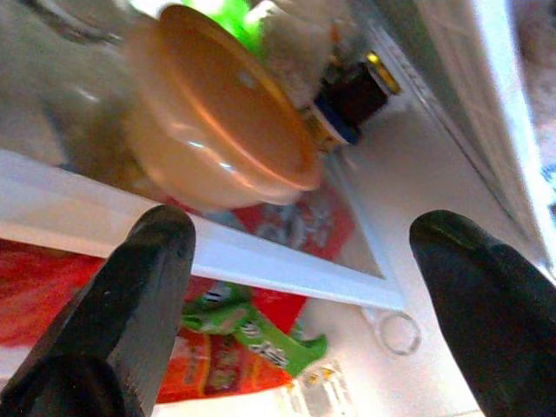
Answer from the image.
Is the point at x=414, y=111 more in the foreground than the point at x=461, y=347?

nope

Is the point at x=367, y=93 more in the foreground than the point at x=189, y=228?

nope

Is the point at x=156, y=224 more in the foreground than the point at x=366, y=63?

yep

How far is the point at x=367, y=93 from the point at x=250, y=16?

16.4 centimeters

How far does the point at x=461, y=347 sit from the point at x=414, y=111?

42.9 centimeters

Guess how far the point at x=250, y=16 is from the lens.

35.2 centimeters

